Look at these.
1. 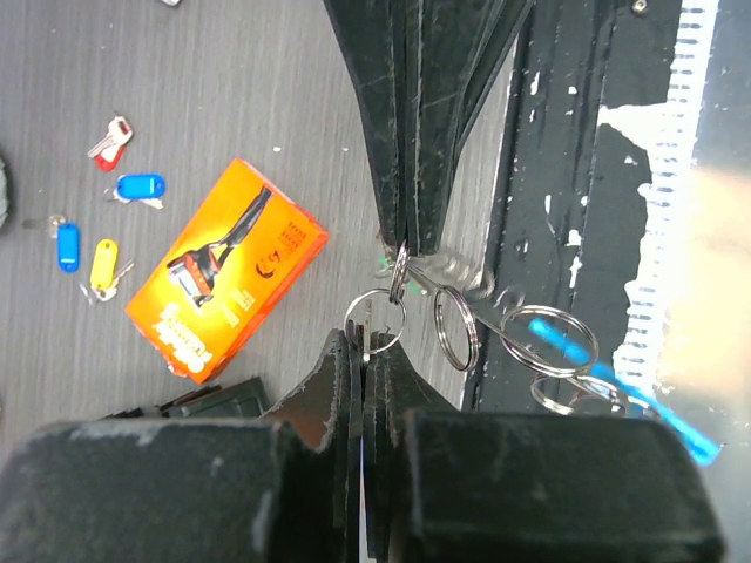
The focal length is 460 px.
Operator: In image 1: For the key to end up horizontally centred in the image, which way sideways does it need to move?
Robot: right
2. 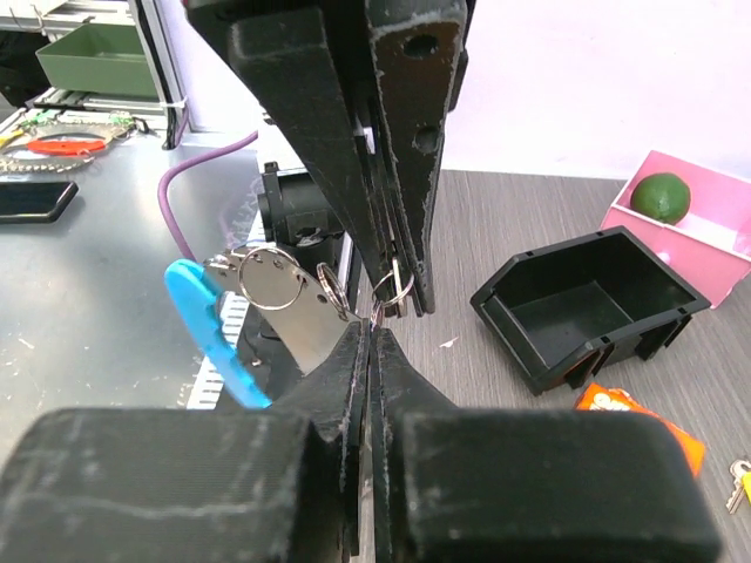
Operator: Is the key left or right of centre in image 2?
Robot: right
